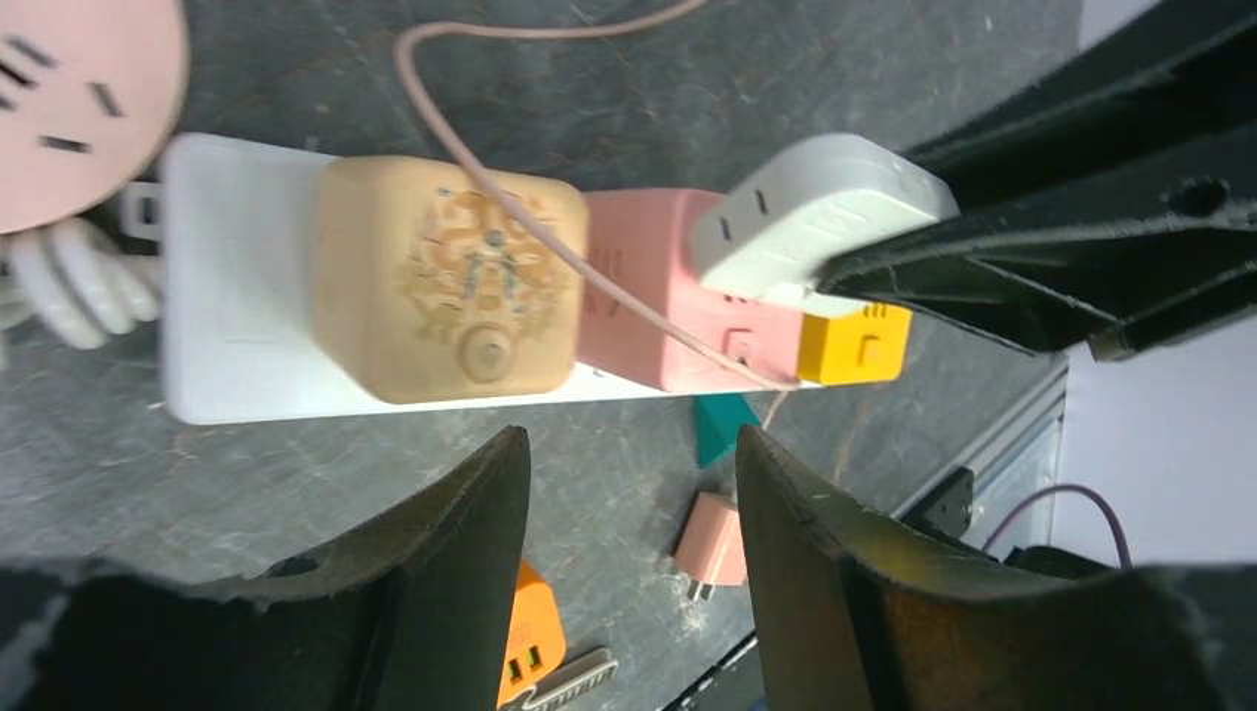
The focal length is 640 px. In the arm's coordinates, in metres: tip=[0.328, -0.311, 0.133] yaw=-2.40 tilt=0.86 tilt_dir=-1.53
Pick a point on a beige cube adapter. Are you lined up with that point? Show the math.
Beige cube adapter: pixel (445, 282)
Where the gripper would land if lowered straight down: (558, 401)
Error right in the image: about -0.029 m
Error up in the image: about 0.036 m
Image right, in the arm's axes = (cos(yaw), sin(yaw)) = (cos(-2.40), sin(-2.40)) = (-0.737, -0.675)
Image up, in the arm's axes = (-sin(yaw), cos(yaw)) = (0.675, -0.737)
Move = error right * image right + error up * image up = -0.029 * (-0.737, -0.675) + 0.036 * (0.675, -0.737) = (0.046, -0.007) m
Target = tip + move = (0.328, -0.311) + (0.046, -0.007) = (0.374, -0.318) m
Distance to move = sqrt(0.046^2 + (-0.007)^2) = 0.047 m
Lined up (within 0.02 m)? 0.047 >= 0.02, so no
